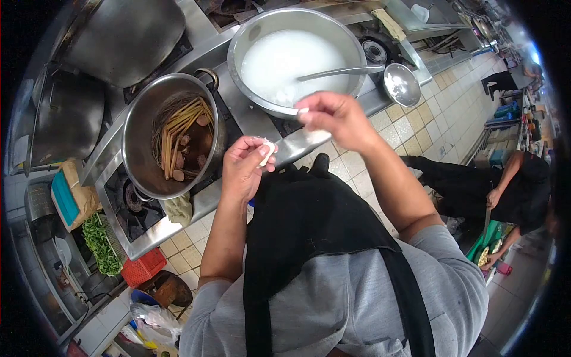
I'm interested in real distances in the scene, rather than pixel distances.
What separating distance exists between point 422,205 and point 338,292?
0.238 m

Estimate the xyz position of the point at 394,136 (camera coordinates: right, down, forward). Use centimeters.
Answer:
(94.1, -36.7, 135.2)

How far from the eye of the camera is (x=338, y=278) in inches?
6.78

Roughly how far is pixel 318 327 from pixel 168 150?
0.581m

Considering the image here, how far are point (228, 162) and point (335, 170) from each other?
1164mm

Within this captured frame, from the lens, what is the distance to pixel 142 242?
1.855 feet

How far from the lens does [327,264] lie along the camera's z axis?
0.194m

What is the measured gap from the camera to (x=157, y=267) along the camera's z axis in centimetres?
125.1

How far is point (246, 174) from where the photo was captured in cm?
30.5

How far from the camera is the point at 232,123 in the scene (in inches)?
21.48

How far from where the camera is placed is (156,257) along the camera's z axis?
4.245 ft

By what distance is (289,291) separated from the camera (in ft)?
0.574

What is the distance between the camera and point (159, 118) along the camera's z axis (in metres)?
0.457

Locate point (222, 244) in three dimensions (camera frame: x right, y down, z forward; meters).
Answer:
(-0.127, 0.131, 0.336)

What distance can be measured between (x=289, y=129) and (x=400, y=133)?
1297mm

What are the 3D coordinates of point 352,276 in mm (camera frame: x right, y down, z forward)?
(76, 110, 176)

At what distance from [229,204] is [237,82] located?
0.271 metres
